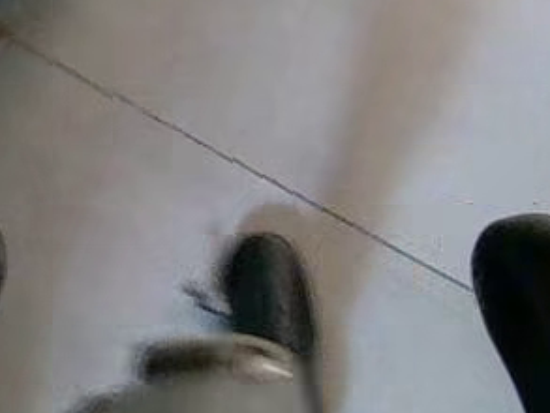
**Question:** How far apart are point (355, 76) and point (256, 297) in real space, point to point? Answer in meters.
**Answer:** Roughly 0.184 m

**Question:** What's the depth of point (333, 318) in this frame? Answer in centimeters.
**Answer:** Roughly 60.4 cm

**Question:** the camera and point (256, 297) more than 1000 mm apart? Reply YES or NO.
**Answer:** NO

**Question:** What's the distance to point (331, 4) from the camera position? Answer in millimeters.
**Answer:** Roughly 586 mm

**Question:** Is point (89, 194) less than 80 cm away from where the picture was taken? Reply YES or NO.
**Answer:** YES

